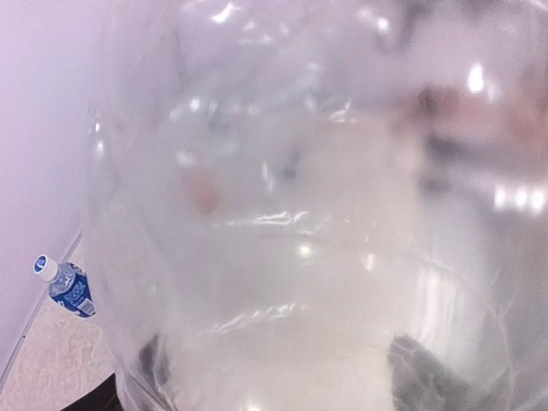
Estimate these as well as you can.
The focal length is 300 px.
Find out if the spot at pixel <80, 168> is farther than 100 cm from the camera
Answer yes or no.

No

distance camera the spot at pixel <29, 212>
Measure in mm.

501 mm

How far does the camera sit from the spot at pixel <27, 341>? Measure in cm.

44.8 cm

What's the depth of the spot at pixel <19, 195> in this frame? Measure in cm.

47.1 cm

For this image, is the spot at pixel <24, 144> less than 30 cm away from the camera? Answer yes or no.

No

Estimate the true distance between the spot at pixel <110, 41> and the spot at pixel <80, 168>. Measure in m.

0.335 m

